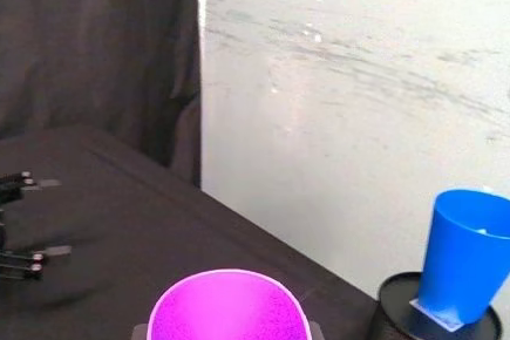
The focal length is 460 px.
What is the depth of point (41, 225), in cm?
59.0
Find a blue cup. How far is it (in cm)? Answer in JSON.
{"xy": [469, 256], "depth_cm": 29.5}
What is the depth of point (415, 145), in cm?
67.9
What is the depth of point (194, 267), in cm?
52.5
